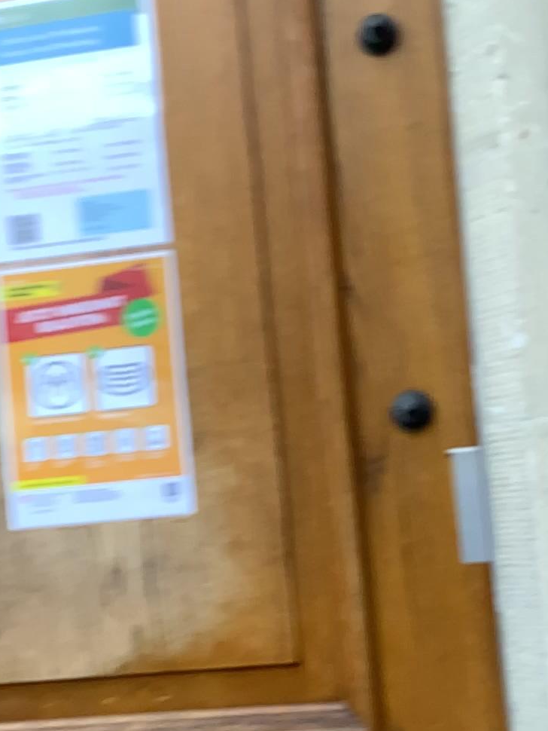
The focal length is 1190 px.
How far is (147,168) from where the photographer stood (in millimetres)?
1357

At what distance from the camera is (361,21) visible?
132 cm

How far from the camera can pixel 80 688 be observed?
1.32m

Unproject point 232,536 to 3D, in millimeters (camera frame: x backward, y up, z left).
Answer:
(-1308, -188, 46)

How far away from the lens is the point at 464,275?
3.05 ft

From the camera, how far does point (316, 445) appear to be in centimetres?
131

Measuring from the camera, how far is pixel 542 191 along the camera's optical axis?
90 cm

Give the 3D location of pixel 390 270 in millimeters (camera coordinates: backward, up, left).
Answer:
(-1290, 101, -124)

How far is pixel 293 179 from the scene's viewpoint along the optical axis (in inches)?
52.3

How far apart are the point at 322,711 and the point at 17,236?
634 millimetres

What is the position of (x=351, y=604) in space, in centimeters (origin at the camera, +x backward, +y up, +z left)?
(-128, -26, -8)

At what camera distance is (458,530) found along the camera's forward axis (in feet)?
3.31

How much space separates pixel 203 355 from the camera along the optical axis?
1332 mm
